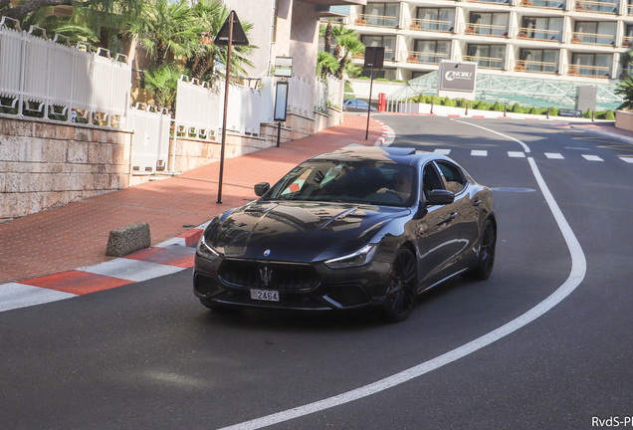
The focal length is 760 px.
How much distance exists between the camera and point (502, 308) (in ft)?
23.9

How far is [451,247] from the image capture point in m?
7.74

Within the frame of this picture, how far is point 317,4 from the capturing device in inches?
1256

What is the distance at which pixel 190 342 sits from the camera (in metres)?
5.87

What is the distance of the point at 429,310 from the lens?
7.16 meters

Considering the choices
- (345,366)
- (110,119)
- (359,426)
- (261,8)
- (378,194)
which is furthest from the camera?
(261,8)

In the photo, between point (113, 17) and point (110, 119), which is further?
point (110, 119)

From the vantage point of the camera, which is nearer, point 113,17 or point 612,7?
point 113,17

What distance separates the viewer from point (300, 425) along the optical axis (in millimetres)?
4188

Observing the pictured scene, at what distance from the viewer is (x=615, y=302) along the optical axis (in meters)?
7.55

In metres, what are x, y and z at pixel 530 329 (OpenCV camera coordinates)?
(1.82, 0.97, 6.43)

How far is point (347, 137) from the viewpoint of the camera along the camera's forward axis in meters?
30.2

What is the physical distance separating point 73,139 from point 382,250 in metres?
7.84

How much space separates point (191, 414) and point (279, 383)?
0.78m

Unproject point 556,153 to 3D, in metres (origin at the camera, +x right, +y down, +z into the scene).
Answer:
(8.84, -2.25, 27.95)

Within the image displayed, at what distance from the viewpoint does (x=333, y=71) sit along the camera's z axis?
42406mm

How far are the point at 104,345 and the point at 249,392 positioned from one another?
1.56m

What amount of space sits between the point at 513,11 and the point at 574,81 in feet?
31.5

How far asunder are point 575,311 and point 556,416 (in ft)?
9.67

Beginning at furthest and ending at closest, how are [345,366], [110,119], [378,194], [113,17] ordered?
[110,119]
[113,17]
[378,194]
[345,366]

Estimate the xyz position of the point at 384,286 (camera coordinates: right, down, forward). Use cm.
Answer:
(56, 59, 627)

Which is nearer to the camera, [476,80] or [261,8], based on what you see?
[261,8]

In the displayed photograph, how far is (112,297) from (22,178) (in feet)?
15.2
